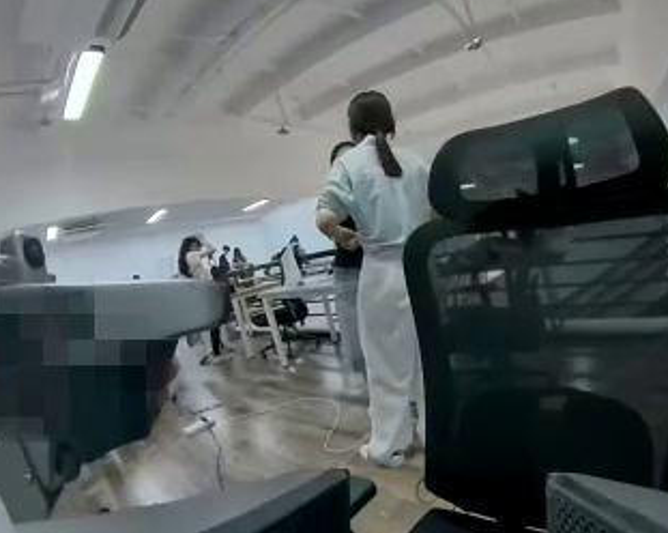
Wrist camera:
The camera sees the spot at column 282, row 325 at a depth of 361.4 cm.
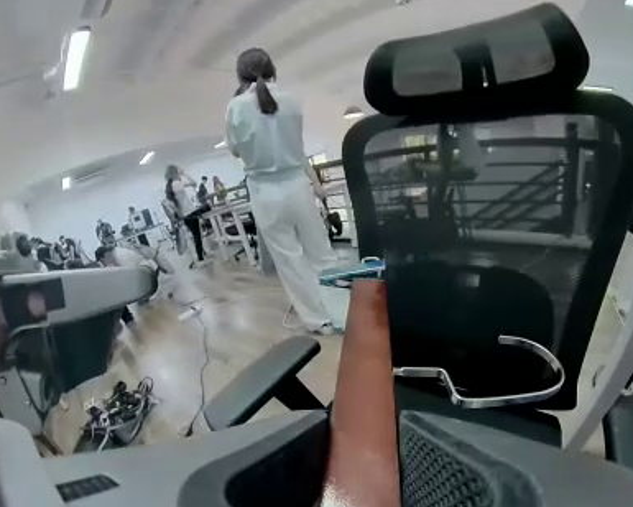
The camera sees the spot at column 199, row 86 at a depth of 443.3 cm.
